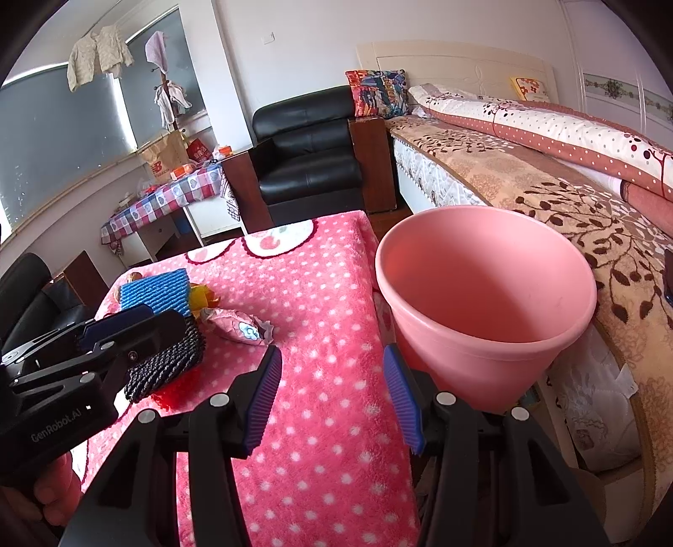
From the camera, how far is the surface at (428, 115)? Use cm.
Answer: 115.5 centimeters
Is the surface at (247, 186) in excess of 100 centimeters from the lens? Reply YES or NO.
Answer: YES
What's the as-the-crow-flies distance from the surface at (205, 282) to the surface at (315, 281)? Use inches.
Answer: 6.8 inches
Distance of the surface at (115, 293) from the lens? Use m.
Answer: 0.354 meters
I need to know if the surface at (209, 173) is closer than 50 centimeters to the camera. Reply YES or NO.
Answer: NO
